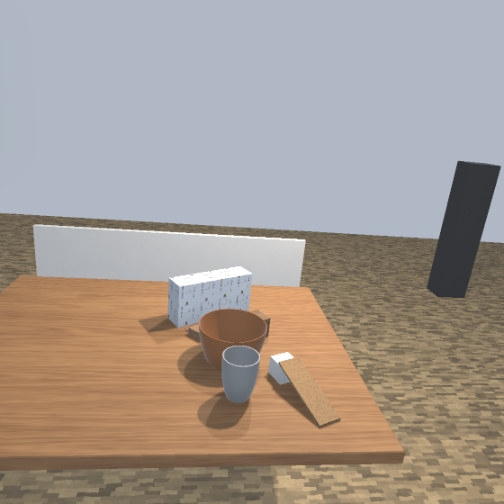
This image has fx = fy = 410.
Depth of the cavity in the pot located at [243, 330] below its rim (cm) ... 8.6
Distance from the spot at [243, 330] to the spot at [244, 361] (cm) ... 18.4
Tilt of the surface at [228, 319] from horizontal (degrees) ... 81
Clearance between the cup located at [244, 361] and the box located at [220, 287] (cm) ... 27.7
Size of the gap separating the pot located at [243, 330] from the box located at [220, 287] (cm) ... 9.9
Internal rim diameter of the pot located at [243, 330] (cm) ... 16.3
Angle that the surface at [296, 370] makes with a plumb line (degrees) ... 73
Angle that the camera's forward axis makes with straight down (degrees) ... 72
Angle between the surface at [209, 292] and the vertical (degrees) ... 0
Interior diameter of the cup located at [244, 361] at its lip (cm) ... 7.4
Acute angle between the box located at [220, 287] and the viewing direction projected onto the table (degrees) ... 53
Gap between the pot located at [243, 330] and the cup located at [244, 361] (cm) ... 2.8
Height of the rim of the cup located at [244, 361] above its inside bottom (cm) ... 9.3
